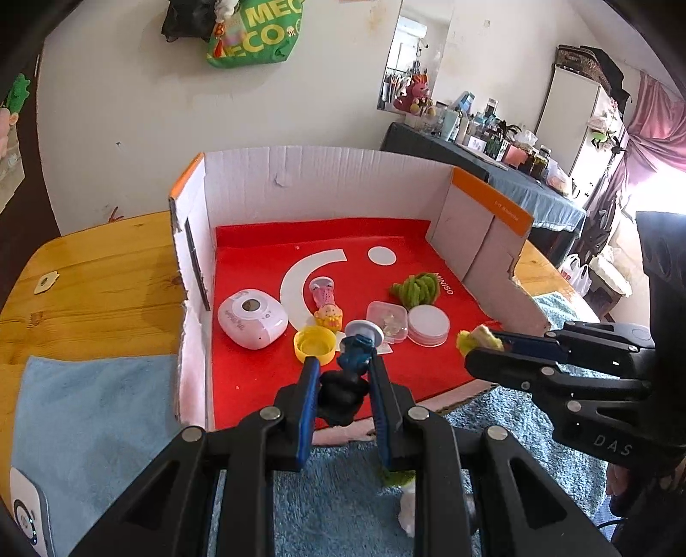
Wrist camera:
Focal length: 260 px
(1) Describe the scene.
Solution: An open cardboard box with a red bottom sits on a wooden table partly covered by blue cloths, with several small toys and containers inside it. Black grippers reach in from the bottom and right. Behind the table are a white wall, a mirror and a cluttered surface covered with a dark cloth.
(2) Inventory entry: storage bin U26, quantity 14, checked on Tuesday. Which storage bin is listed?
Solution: Bin U26
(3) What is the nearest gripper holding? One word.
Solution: Figurine
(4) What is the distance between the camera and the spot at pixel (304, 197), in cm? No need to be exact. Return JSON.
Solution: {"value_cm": 25}
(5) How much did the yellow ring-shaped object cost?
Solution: I can't tell its price from the photo.
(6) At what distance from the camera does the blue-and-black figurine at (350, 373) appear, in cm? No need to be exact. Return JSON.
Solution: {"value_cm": 11}
